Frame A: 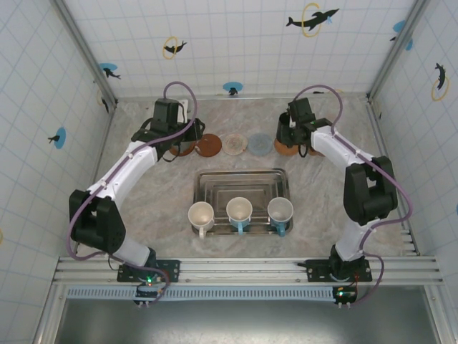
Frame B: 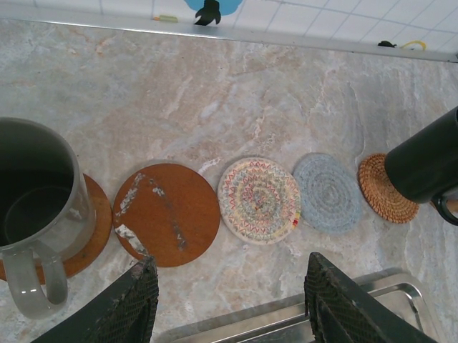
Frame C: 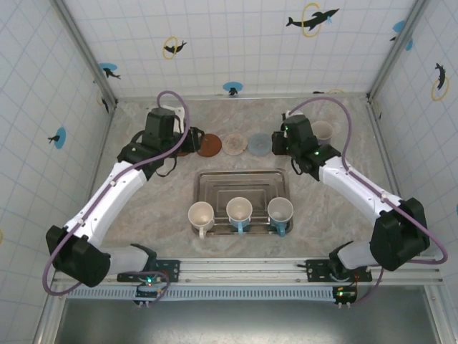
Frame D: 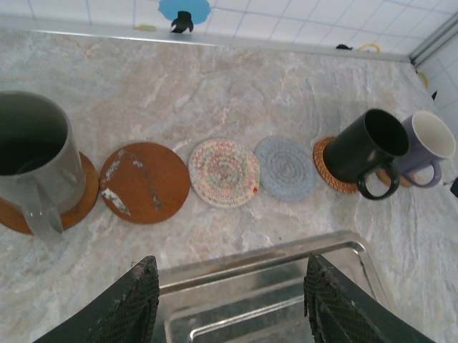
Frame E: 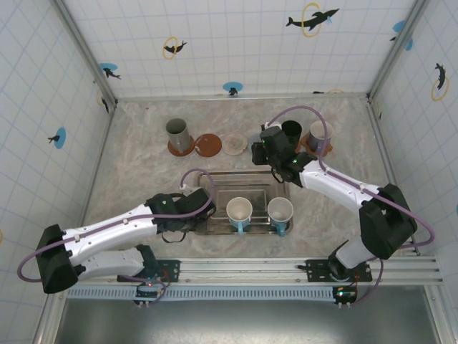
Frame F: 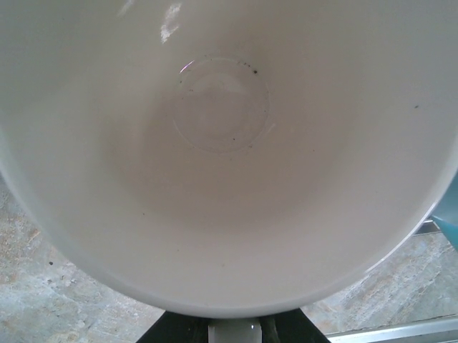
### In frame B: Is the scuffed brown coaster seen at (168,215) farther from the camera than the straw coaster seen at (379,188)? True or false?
False.

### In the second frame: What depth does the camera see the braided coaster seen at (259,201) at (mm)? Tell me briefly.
It's roughly 331mm from the lens.

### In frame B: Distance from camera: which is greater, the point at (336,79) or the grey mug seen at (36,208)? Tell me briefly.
That's the point at (336,79).

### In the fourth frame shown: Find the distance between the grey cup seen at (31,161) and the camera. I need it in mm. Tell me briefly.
I'd estimate 308mm.

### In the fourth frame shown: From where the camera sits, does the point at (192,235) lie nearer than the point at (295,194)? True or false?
True.

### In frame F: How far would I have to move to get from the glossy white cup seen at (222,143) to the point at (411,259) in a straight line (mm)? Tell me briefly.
The distance is about 160mm.

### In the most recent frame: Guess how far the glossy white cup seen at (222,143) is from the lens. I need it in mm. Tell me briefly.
The depth is 150mm.

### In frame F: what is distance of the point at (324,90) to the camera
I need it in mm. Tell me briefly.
Looks like 108mm.

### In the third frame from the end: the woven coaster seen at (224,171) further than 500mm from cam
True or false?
False.

